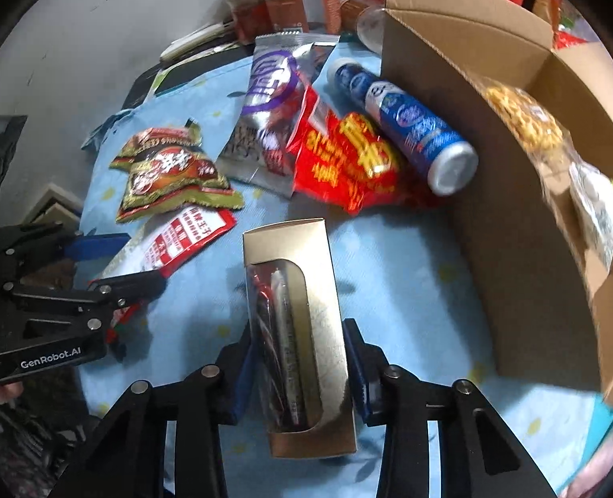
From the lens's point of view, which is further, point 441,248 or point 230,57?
point 230,57

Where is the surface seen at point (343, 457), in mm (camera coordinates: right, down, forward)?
(22, 119, 102)

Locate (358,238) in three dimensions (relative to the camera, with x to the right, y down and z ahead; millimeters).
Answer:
(30, -6, 141)

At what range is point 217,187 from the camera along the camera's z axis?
0.147m

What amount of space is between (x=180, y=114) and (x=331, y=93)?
0.489 feet

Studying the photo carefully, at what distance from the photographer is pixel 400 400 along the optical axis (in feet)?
0.195

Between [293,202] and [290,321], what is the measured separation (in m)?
0.088

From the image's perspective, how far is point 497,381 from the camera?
10.3cm

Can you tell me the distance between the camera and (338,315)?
85mm

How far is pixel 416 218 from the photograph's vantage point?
14.1 centimetres

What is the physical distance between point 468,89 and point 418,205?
7.5 centimetres

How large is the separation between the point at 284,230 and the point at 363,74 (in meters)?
0.127

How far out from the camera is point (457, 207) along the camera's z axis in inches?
4.93

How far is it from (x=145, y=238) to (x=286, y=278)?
124 mm

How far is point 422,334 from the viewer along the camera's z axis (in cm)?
12.1

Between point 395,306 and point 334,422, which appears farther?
point 395,306

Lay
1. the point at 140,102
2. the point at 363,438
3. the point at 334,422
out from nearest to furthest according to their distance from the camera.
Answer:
the point at 334,422
the point at 363,438
the point at 140,102

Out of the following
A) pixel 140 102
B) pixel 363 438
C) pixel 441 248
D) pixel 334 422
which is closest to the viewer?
pixel 334 422

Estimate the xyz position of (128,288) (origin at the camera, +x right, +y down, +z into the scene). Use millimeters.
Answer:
(-99, 21, 110)

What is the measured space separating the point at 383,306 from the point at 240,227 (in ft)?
0.323

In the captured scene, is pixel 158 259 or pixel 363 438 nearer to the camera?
pixel 363 438

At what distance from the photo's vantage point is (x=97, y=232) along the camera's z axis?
6.51 inches

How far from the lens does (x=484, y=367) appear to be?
0.354 feet
